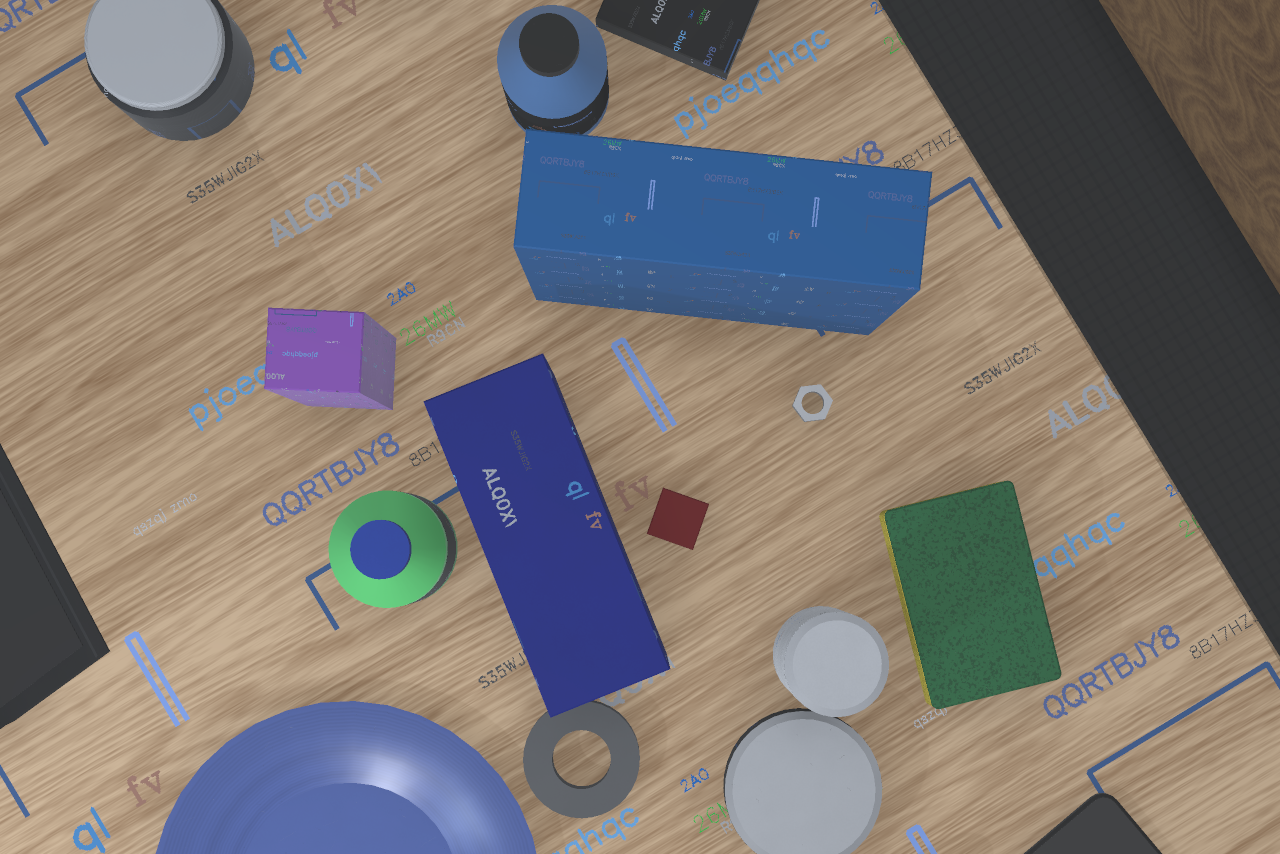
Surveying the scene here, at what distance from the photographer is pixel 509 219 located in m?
1.603

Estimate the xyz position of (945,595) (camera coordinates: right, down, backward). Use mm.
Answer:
(164, 91, -1555)

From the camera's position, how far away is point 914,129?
1.605m

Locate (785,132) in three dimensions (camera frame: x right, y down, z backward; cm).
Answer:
(8.1, -16.3, -160.5)

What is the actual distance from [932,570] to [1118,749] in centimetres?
15.0

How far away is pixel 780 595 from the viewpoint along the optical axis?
5.233 ft

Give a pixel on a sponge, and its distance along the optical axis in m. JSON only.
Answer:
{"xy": [970, 595], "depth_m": 1.555}

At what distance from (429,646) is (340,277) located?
0.689 ft

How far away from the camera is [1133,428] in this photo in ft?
5.245

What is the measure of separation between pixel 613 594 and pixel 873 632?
147mm

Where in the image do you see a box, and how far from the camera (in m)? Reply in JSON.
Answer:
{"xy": [547, 535], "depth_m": 1.400}

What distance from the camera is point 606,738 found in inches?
61.93

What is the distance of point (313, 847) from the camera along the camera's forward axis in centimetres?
158.6

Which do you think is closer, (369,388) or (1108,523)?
(369,388)

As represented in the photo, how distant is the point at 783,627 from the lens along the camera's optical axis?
1.571 metres

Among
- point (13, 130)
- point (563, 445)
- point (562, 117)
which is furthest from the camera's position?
point (13, 130)

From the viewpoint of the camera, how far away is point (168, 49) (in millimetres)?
1494

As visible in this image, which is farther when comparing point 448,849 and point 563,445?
point 448,849

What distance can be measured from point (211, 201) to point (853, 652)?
1.455 feet
